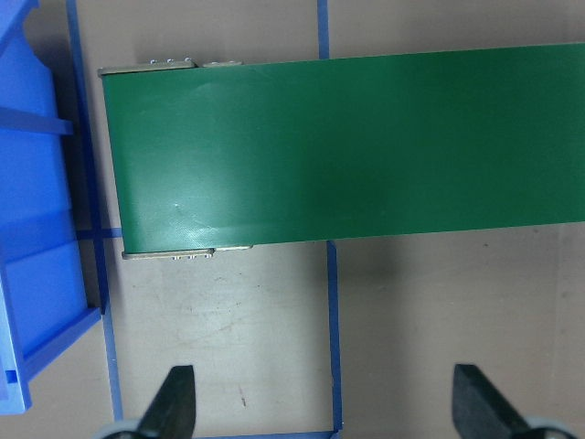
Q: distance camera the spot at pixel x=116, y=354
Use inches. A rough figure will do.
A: 18 inches.
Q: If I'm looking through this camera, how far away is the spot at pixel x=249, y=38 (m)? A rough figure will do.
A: 0.41 meters.
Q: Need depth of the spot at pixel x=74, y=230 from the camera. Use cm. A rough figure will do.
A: 43 centimeters.
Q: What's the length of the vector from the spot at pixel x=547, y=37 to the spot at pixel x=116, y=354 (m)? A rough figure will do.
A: 0.54 meters.
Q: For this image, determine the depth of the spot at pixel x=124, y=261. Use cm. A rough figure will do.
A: 44 centimeters.
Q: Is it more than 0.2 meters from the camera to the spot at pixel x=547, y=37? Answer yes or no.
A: Yes.
